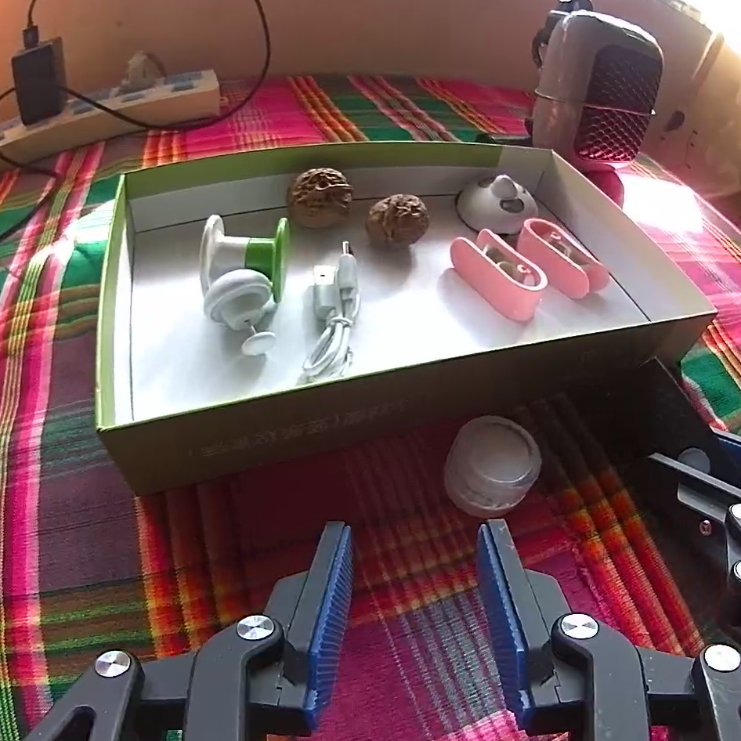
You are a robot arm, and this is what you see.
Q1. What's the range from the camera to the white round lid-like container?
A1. 139 millimeters.

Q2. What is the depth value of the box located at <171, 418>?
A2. 107 millimeters.

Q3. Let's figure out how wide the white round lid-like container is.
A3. 26 millimeters.

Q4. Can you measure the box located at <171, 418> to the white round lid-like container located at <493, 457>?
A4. 89 millimeters.

